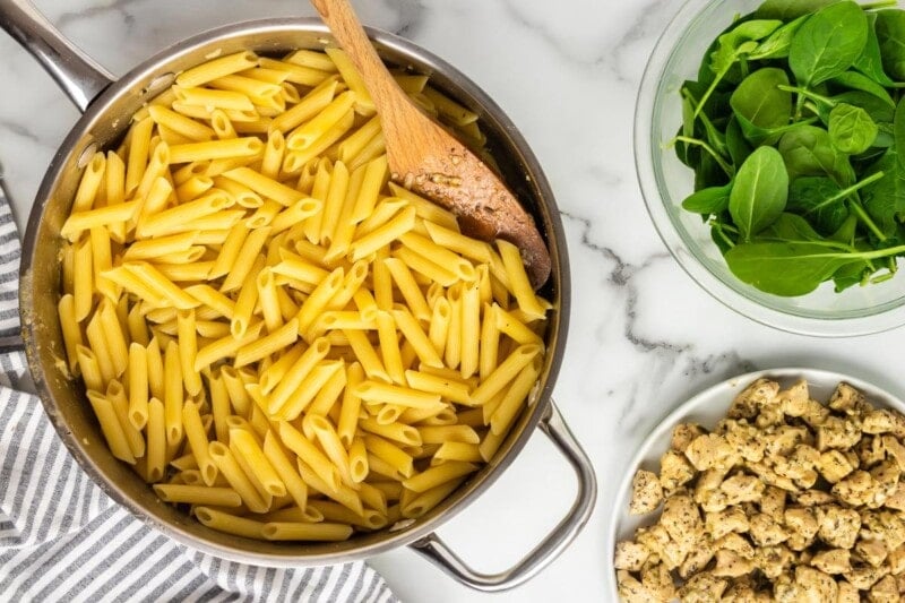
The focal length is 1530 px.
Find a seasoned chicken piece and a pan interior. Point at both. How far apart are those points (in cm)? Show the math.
Seasoned chicken piece: pixel (682, 519), depth ≈ 90.2 cm
Pan interior: pixel (48, 282), depth ≈ 84.7 cm
Gap across the image ≈ 38.6 cm
Depth gap = 90.2 − 84.7 = 5.5 cm
Straight-line distance = √(gap across the image² + depth gap²) = √(38.6² + 5.5²) = 39.0 cm
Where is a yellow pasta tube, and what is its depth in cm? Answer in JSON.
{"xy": [156, 440], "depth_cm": 85.0}
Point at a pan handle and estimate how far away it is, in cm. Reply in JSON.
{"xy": [549, 542], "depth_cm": 84.2}
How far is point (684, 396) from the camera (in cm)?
92.3
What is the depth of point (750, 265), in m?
0.787
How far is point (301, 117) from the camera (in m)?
0.849
